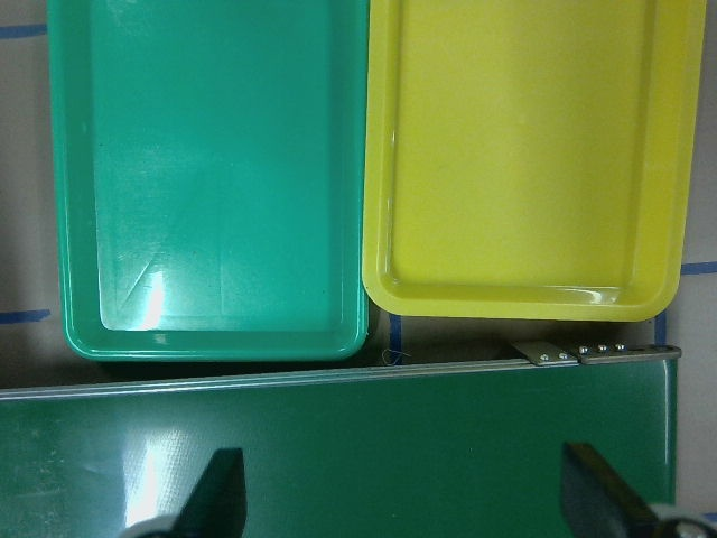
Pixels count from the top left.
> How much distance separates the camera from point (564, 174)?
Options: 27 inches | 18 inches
18 inches
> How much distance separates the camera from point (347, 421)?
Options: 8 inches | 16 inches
16 inches
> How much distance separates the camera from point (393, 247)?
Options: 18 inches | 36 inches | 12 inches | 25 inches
18 inches
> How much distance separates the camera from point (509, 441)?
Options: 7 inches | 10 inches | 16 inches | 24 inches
16 inches
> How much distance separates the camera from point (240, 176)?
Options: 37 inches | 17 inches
17 inches
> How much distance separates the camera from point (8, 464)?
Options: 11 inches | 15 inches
15 inches
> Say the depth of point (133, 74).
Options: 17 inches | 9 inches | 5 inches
17 inches
